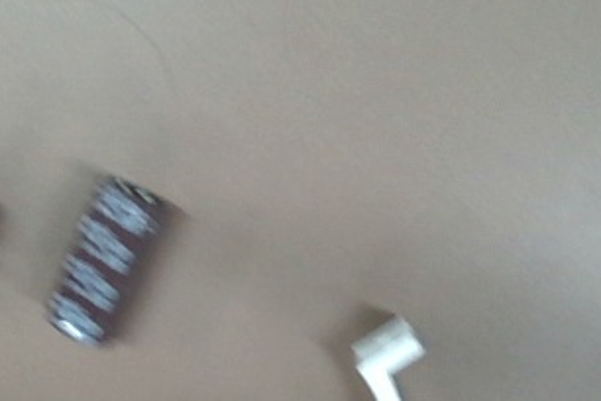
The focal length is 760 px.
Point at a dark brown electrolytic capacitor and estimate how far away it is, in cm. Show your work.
Pixel: (124, 219)
Endpoints: (73, 339), (137, 187)
Size in the image = √((137 - 73)² + (339 - 187)²) = 165 px
True size ≈ 6.4 cm
Distance from the camera = focal length × true size / size in the image = 760 × 6.4 / 165 = 29.5 cm
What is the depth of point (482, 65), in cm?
29.8
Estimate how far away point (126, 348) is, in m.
0.33
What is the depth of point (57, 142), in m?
0.30
